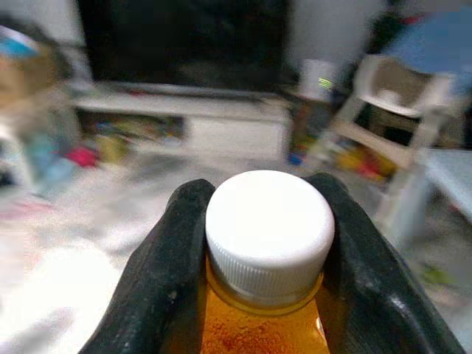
[request] gripper aperture needed for the white cap in cm? Number only.
[reply] 2.7
